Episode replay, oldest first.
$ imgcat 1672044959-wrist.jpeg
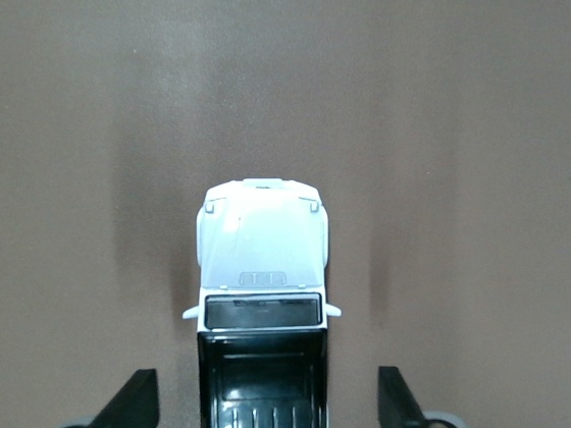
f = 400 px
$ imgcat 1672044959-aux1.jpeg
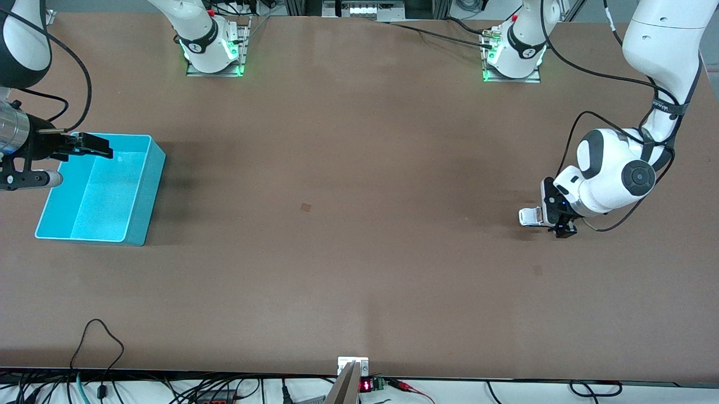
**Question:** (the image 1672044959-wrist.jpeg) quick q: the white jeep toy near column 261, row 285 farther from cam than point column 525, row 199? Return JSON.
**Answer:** {"value": false}

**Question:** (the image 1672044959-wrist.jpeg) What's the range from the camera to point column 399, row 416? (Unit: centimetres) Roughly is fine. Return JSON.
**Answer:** {"value_cm": 11}

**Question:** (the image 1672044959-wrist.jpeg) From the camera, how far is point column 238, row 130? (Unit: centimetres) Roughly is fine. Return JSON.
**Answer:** {"value_cm": 17}

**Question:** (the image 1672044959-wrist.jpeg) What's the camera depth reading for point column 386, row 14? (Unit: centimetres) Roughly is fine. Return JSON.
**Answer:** {"value_cm": 18}

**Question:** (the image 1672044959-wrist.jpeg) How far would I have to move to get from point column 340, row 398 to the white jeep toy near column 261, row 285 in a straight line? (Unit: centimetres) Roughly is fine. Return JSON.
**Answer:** {"value_cm": 8}

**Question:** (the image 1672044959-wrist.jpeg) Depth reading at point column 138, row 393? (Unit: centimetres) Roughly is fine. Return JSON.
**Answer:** {"value_cm": 13}

